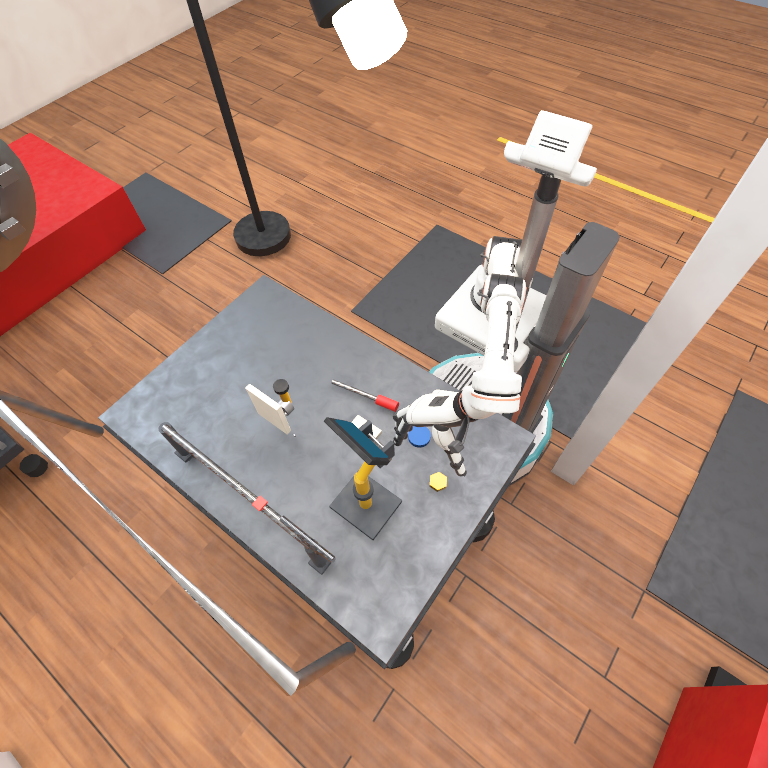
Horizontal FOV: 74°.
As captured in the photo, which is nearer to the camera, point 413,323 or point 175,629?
point 175,629

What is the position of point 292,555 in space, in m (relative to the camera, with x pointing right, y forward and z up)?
(-0.254, 1.401, -0.476)

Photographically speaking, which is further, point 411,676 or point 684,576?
point 684,576

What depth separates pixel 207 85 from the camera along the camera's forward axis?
4.326 m

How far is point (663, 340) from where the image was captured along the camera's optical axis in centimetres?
145.7

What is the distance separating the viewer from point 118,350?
2860 millimetres

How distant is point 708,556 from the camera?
2.165 meters

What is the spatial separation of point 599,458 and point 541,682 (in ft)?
3.348

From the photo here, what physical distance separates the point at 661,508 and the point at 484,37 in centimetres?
440.7

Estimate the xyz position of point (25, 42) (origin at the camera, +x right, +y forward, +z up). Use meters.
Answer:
(-2.780, 3.919, 2.648)

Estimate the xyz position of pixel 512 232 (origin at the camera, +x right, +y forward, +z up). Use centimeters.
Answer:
(83.0, 326.4, 97.8)

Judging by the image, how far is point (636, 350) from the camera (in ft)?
5.072

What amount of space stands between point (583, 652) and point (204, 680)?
1.500 m

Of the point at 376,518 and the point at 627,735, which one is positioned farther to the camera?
the point at 627,735

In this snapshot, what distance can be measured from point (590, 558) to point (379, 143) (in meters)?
3.180

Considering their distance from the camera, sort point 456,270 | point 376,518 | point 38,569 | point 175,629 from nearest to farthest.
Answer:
1. point 376,518
2. point 175,629
3. point 38,569
4. point 456,270

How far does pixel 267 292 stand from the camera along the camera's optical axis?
1.918m

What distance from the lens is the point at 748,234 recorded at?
1114mm

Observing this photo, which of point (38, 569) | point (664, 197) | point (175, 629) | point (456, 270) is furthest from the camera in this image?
point (664, 197)

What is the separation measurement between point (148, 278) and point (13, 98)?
237.7 cm

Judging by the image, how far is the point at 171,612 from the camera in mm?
2125

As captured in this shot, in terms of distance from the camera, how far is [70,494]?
2415 mm

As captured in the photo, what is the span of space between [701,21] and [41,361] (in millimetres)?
6084
